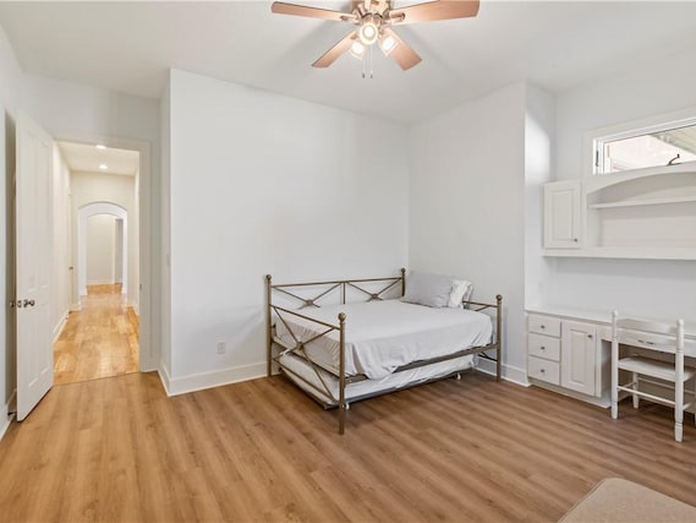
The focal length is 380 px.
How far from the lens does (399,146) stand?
5036 millimetres

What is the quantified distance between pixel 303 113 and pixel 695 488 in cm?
422

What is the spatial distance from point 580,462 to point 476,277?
7.00 feet

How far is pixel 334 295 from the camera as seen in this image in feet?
14.7

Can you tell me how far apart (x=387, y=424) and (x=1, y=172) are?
3.42m

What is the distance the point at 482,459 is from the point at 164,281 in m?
3.19

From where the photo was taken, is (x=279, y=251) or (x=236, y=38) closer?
(x=236, y=38)

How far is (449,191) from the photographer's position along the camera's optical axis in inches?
180

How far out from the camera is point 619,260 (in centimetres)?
363

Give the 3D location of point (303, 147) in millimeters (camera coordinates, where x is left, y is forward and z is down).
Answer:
(488, 4179, -1245)

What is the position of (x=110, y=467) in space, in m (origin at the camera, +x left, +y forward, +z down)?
(1.45, 2.28, 1.26)

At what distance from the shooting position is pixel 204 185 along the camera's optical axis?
358 cm

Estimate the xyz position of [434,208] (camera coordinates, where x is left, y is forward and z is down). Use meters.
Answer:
(-1.06, 4.77, -0.65)

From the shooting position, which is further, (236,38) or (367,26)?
(236,38)

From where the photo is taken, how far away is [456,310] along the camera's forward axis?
13.0 ft

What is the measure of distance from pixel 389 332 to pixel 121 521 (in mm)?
2054

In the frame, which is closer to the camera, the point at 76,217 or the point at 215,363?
the point at 215,363

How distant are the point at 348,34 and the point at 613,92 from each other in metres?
2.58

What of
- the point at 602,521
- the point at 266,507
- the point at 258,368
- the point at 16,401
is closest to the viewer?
the point at 602,521

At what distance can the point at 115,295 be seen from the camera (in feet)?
31.3

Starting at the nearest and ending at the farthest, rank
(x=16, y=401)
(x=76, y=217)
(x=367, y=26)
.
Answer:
(x=367, y=26) < (x=16, y=401) < (x=76, y=217)

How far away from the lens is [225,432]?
2735 mm

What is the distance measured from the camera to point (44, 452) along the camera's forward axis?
2418 millimetres
